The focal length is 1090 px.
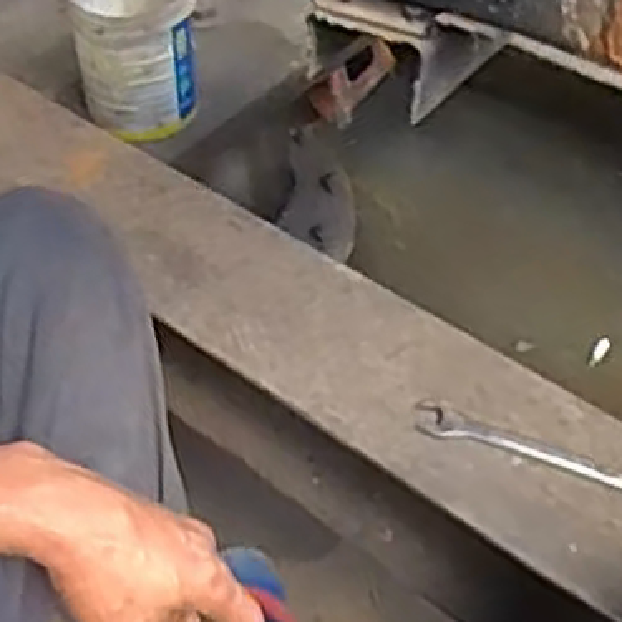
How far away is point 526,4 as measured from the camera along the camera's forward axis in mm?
551

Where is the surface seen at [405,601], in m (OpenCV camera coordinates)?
(0.090, 0.283, 1.079)

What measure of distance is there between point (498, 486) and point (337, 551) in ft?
1.399

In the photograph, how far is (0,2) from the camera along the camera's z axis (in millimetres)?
1104

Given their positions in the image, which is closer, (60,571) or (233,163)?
(60,571)

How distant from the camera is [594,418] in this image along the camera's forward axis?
0.740 m

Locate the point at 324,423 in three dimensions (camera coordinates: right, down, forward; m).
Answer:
(0.008, 0.077, 0.747)

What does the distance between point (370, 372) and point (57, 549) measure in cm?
33.2

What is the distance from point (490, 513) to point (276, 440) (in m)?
0.211

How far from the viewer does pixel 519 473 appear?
27.96 inches

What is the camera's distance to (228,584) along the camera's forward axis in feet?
1.783

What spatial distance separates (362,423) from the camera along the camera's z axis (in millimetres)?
742

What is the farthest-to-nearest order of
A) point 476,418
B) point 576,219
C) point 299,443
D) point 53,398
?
point 576,219, point 299,443, point 476,418, point 53,398

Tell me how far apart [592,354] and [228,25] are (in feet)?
1.759

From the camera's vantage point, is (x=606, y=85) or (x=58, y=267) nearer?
(x=58, y=267)

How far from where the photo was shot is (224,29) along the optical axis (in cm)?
107.2

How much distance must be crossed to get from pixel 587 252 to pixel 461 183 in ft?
0.626

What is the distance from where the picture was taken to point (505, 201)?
1.429 meters

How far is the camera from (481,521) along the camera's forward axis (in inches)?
27.26

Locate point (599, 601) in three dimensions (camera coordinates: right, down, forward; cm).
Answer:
(16.7, 17.0, 66.1)

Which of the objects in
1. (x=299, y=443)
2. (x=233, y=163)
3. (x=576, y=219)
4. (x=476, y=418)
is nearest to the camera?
(x=476, y=418)

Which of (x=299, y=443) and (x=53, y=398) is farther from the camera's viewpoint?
(x=299, y=443)

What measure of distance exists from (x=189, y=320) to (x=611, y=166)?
2.726ft
